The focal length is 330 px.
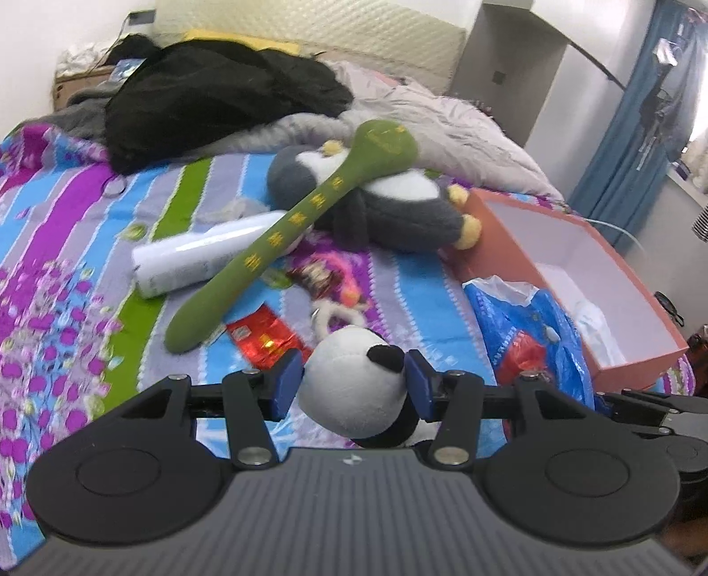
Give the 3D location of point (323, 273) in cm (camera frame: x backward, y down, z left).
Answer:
(-38.7, -1.7, 3.6)

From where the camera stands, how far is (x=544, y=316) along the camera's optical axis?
0.221m

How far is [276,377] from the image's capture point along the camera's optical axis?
4.19 inches

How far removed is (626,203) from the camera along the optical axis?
5.617ft

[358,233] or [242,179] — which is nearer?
[358,233]

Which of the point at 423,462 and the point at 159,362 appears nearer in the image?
the point at 423,462

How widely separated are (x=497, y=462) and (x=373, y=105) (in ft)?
3.333

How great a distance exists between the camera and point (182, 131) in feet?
1.618

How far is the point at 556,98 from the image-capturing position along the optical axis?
1.536 metres

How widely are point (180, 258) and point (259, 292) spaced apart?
0.101 meters

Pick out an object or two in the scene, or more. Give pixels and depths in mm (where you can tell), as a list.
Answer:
- striped bedspread (56,231)
- small panda plush (354,382): 142 mm
- long green plush (283,234): 365 mm
- grey penguin plush (390,199): 443 mm

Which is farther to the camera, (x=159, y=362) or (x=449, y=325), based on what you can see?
(x=449, y=325)

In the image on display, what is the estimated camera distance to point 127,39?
42.33 inches

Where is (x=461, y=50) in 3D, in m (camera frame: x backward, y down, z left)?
(-1.648, -1.504, -0.691)

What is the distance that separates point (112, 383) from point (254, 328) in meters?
0.159

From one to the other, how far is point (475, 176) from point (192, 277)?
688 millimetres

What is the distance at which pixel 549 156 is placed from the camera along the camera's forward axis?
1.864m

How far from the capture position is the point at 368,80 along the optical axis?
3.430 ft
